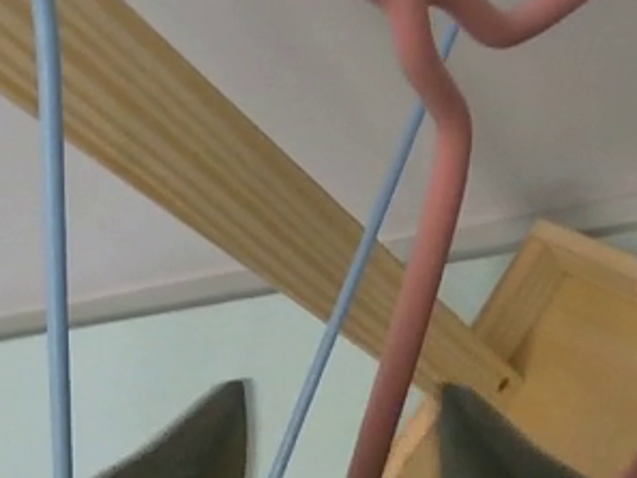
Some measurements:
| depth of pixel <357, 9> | 467 mm. |
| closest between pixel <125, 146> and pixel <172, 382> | Pixel <125, 146>. |
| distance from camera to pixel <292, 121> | 561 mm. |
